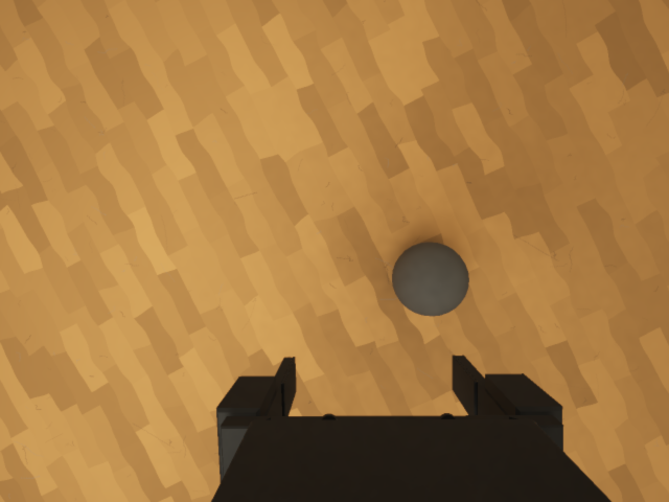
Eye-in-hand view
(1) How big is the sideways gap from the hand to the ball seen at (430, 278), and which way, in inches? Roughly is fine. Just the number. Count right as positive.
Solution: 2
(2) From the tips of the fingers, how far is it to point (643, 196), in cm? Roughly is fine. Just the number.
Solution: 28
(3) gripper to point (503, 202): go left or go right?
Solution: right
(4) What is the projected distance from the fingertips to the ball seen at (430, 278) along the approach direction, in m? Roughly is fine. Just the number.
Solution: 0.07
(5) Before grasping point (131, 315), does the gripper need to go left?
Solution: yep
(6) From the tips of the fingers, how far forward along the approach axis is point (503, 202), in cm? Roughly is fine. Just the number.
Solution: 13
